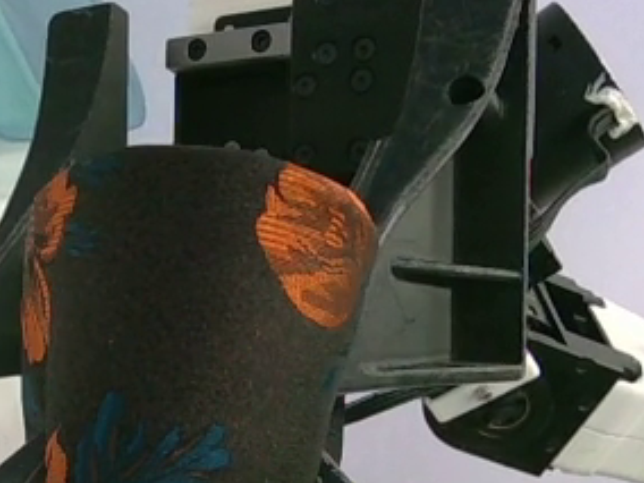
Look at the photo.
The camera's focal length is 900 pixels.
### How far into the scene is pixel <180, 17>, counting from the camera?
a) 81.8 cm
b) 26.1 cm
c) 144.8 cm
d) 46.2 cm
a

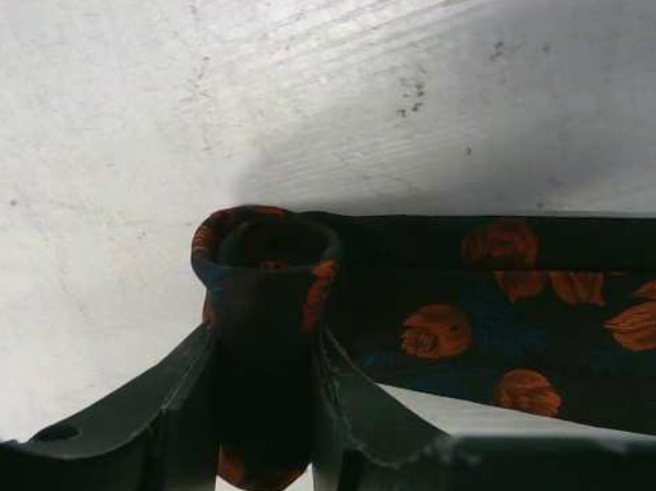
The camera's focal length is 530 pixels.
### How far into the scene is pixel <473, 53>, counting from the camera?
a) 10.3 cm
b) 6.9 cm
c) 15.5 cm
c

